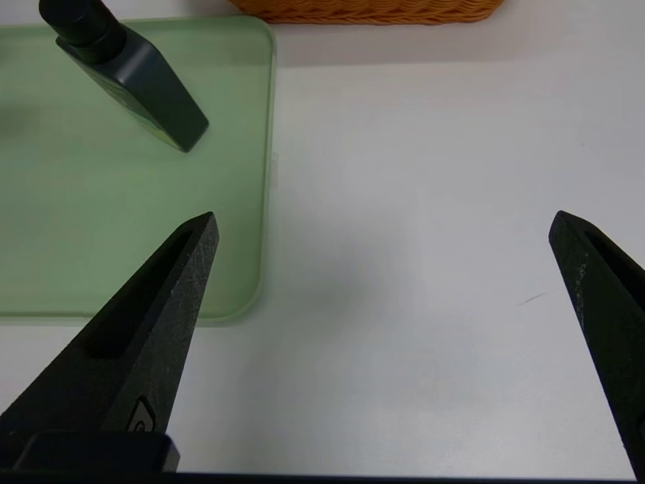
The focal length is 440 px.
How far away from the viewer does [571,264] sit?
0.11 meters

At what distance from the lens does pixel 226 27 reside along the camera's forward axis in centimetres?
39.7

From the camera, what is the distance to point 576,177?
1.081ft

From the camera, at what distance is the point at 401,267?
327 millimetres

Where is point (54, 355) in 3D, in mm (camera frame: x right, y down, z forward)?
(-204, 86, 340)

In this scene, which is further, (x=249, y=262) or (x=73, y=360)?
(x=249, y=262)

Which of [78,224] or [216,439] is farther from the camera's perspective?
[78,224]

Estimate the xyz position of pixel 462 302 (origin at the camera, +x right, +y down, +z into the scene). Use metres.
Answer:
(0.103, 0.045, 0.314)

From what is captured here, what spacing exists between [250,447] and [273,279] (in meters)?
0.12

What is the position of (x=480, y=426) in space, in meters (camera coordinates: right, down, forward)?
(0.108, 0.126, 0.291)

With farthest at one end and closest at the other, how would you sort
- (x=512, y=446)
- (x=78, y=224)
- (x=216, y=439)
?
(x=78, y=224) > (x=216, y=439) > (x=512, y=446)

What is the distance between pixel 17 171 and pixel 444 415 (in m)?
0.40

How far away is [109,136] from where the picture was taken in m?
0.39

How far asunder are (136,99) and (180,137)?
6.0cm

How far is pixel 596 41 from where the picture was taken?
1.177 feet

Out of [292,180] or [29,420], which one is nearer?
[29,420]

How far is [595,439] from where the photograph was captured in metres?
0.28

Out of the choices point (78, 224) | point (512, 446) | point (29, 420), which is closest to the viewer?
point (29, 420)

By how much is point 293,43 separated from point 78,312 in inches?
11.32

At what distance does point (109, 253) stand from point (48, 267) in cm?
5.1

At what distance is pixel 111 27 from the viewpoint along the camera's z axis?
26.4 cm

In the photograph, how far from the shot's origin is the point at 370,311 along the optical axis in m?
0.32

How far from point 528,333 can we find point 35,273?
383mm
